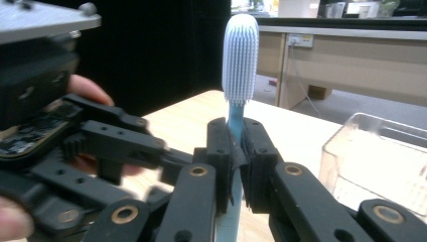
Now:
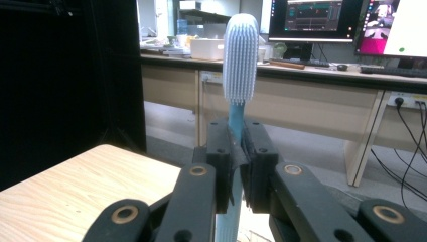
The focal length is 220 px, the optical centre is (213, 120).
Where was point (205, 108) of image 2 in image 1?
[289, 75]
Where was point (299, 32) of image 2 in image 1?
out of view
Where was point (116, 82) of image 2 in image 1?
[204, 45]
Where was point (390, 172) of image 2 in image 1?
out of view
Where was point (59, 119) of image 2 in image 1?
[157, 78]
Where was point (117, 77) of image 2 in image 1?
[206, 40]
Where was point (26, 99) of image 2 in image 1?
[135, 58]
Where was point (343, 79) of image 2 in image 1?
out of view
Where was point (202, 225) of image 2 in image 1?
on the gripper
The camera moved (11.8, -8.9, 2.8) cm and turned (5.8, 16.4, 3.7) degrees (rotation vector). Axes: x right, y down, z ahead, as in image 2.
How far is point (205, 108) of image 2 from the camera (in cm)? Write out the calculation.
In image 1: (289, 75)
Lens distortion: small
With the camera's turn undone = (289, 75) rotated by (-5.8, -16.4, -3.7) degrees = (220, 97)
Disparity in x = 220 - 205 = 15 px
Pixels from centre = 220 - 213 = 7 px
Depth = (focal length * move right - pixels from centre * move ahead) / disparity = (220 * 11.8 - 7 * 2.8) / 15 = (2596 - 19.6) / 15 = 2576.4 / 15 = 171.8 cm
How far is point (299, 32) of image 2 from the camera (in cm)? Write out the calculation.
In image 1: out of view, so can't triangulate
Estimated depth: about 155.2 cm
